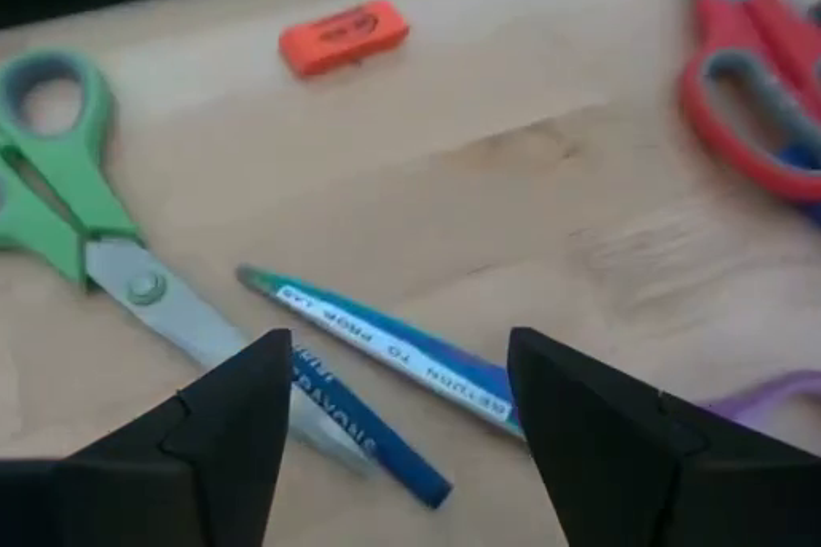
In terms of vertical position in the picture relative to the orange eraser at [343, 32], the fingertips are further down.
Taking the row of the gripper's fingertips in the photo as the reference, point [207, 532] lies below it.
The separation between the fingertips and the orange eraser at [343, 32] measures 13.8 centimeters.
